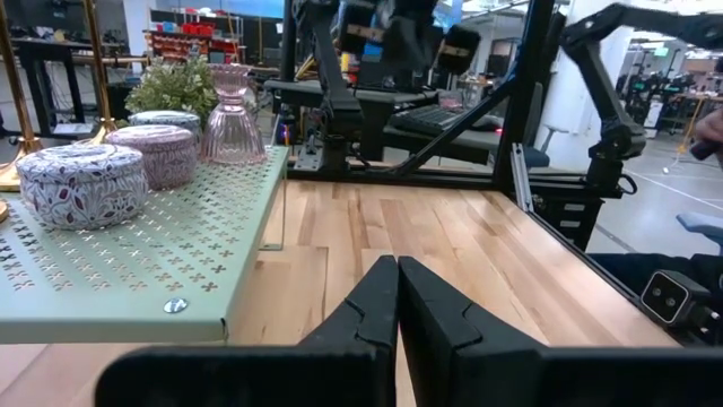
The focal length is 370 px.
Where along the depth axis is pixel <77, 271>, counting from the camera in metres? Approximately 0.172 meters
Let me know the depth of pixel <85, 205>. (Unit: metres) Approximately 0.208 meters
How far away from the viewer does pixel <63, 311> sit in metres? Approximately 0.148 meters
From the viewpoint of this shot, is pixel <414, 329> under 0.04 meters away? No
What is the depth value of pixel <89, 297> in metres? Approximately 0.157 meters
